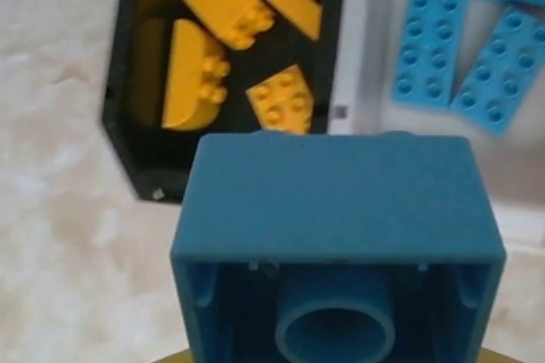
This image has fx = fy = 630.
Of the hollow blue rectangular brick at (520, 45) and the blue lego at (340, 260), the camera is closer to the blue lego.
The hollow blue rectangular brick at (520, 45) is roughly 3.2 cm across.
In the real world, the longest dimension of the hollow blue rectangular brick at (520, 45) is about 6.2 cm.
